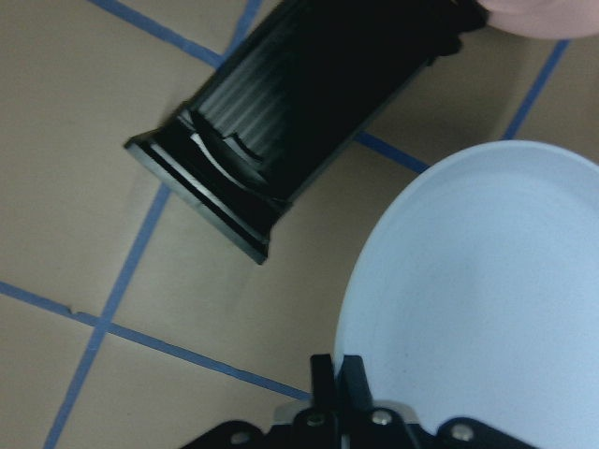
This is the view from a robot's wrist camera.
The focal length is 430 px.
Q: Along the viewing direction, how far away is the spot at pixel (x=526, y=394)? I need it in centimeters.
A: about 21 centimeters
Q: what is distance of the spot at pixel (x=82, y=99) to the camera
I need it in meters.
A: about 0.32 meters
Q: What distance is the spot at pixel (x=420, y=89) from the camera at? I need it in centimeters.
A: about 36 centimeters
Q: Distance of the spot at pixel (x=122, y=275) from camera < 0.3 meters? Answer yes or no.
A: no
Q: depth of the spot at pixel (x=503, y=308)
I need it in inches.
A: about 8 inches
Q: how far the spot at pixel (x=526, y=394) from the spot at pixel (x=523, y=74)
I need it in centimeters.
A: about 29 centimeters
